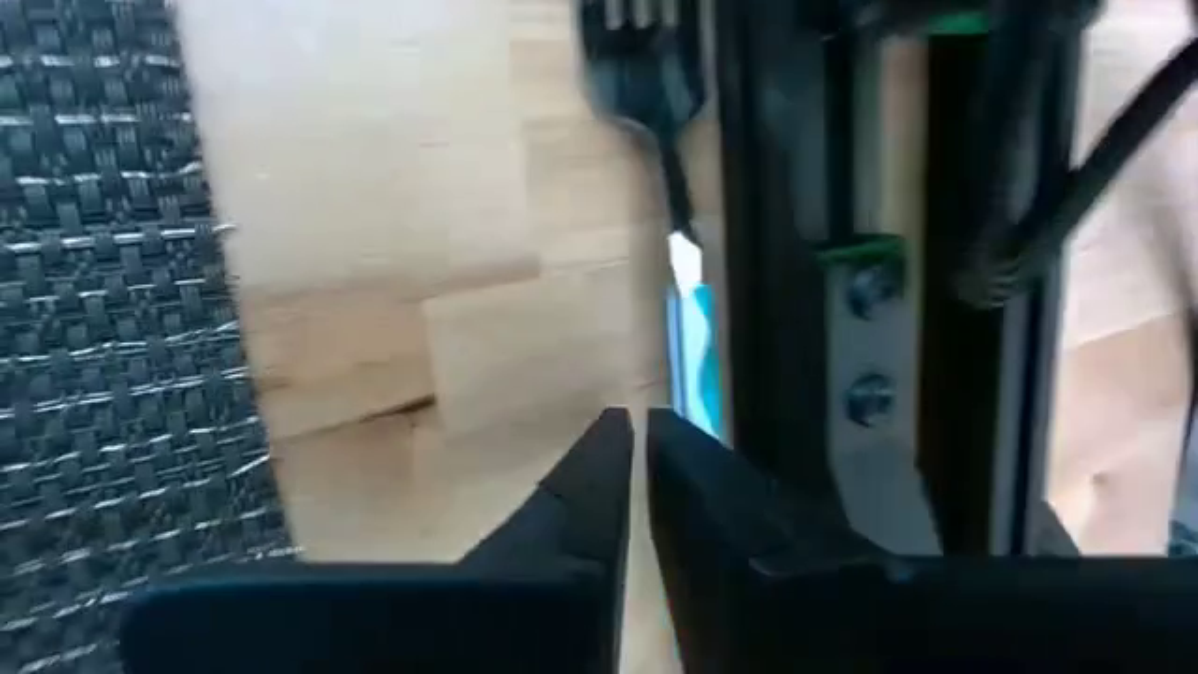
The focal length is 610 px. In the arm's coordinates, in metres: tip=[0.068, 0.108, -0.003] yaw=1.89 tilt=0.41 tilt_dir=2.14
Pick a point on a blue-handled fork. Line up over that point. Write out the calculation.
Blue-handled fork: pixel (678, 281)
Where the gripper would land: (631, 421)
Offset right in the picture: about 0.010 m
Offset up in the picture: about 0.026 m
Picture right, in the arm's axes = (cos(yaw), sin(yaw)) = (cos(1.89), sin(1.89)) = (-0.314, 0.949)
Picture up, in the arm's axes = (-sin(yaw), cos(yaw)) = (-0.949, -0.314)
Move = offset right * picture right + offset up * picture up = 0.010 * (-0.314, 0.949) + 0.026 * (-0.949, -0.314) = (-0.028, 0.001) m
Goal = tip + move = (0.068, 0.108) + (-0.028, 0.001) = (0.040, 0.109) m
Length of the move = sqrt((-0.028)^2 + 0.001^2) = 0.028 m
Lined up already (within 0.02 m)? 0.028 >= 0.02, so no
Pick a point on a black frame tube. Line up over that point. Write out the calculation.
Black frame tube: pixel (787, 223)
Where the gripper would land: (631, 421)
Offset right in the picture: about 0.020 m
Offset up in the picture: about 0.038 m
Picture right, in the arm's axes = (cos(yaw), sin(yaw)) = (cos(1.89), sin(1.89)) = (-0.314, 0.949)
Picture up, in the arm's axes = (-sin(yaw), cos(yaw)) = (-0.949, -0.314)
Move = offset right * picture right + offset up * picture up = 0.020 * (-0.314, 0.949) + 0.038 * (-0.949, -0.314) = (-0.042, 0.007) m
Goal = tip + move = (0.068, 0.108) + (-0.042, 0.007) = (0.026, 0.115) m
Length of the move = sqrt((-0.042)^2 + 0.007^2) = 0.043 m
Lined up already (within 0.02 m)? 0.043 >= 0.02, so no
